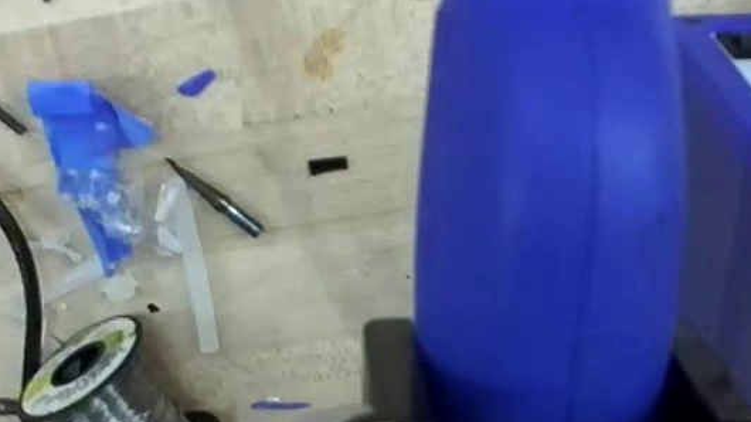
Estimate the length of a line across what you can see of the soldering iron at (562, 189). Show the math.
Actual span ≈ 3.6 cm
Opposite edges: (420, 180), (683, 197)
Span in pixels = √((683 - 420)² + (197 - 180)²) = 264 px
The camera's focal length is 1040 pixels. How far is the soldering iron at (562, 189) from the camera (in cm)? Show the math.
Distance from the camera = focal length × actual span / span in pixels = 1040 × 3.6 / 264 = 14.2 cm
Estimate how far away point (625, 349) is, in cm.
14.2
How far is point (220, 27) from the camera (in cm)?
33.9
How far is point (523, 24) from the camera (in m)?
0.138
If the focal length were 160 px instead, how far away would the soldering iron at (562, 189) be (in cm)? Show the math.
Distance from the camera = focal length × actual span / span in pixels = 160 × 3.6 / 264 = 2.2 cm
